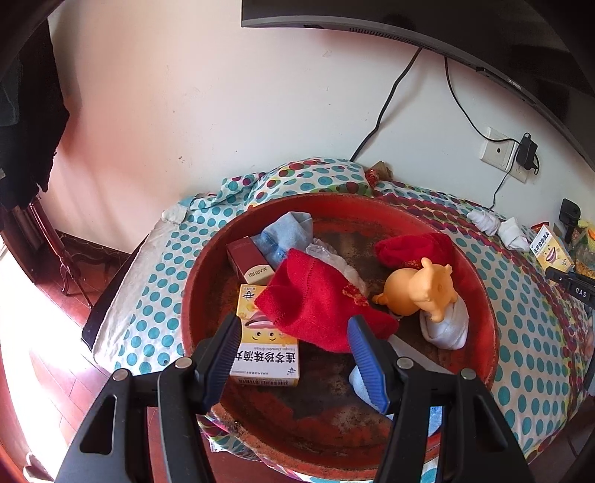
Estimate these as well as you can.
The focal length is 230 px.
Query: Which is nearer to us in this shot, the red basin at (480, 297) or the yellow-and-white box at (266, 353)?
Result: The yellow-and-white box.
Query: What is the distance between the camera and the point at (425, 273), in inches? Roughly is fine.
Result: 7 inches.
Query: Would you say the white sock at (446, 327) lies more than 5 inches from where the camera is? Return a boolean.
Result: True
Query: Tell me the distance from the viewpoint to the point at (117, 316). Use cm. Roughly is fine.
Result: 34 centimetres.
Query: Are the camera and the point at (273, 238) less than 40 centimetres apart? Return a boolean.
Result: True
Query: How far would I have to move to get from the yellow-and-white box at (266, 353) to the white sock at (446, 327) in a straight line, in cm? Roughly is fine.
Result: 16 centimetres.
